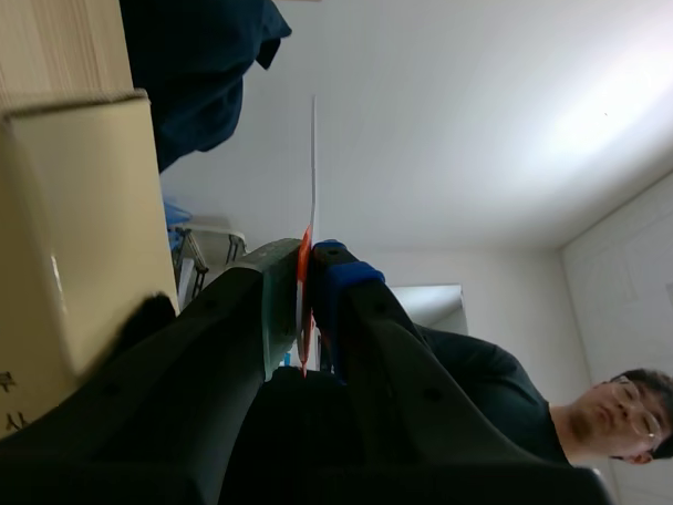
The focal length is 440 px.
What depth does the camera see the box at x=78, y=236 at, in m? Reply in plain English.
Its depth is about 0.13 metres.
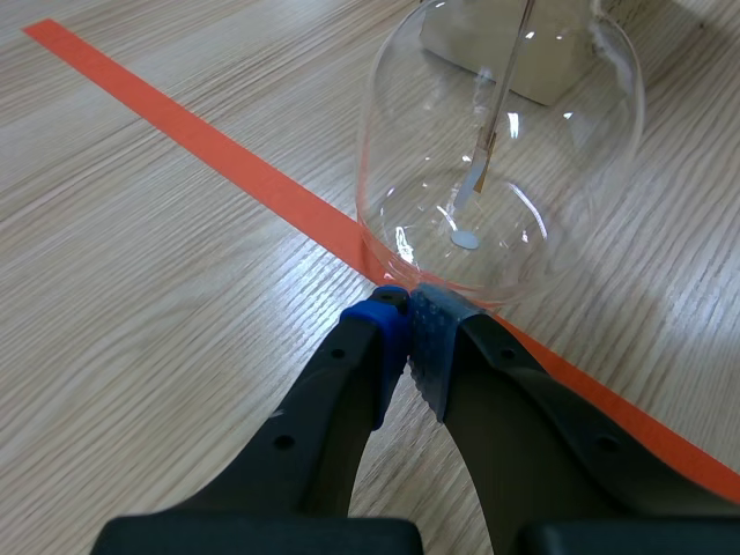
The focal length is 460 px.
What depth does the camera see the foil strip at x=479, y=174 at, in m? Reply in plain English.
Its depth is about 0.22 metres.
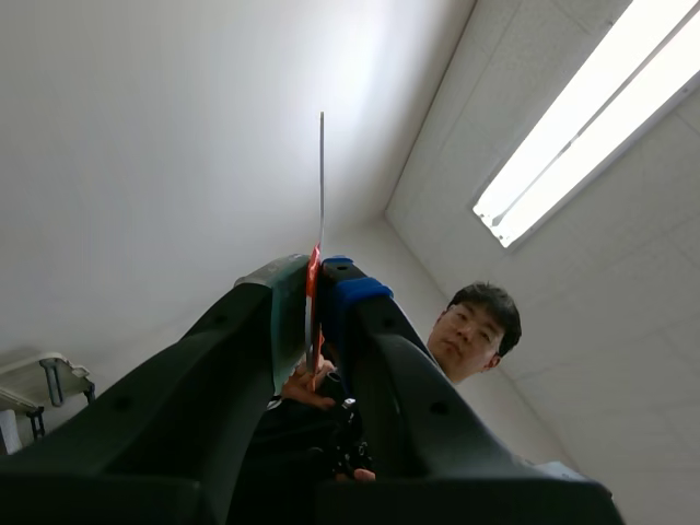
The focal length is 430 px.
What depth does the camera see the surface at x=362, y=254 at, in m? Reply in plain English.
Its depth is about 2.59 metres.
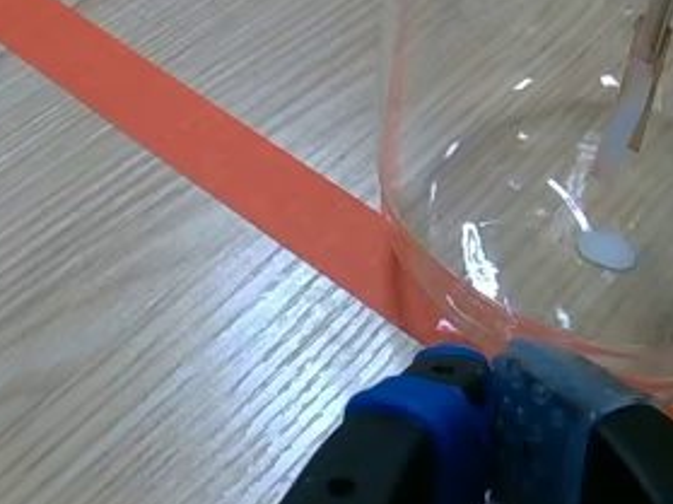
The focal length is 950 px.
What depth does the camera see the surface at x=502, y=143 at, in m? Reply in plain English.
Its depth is about 0.22 metres.
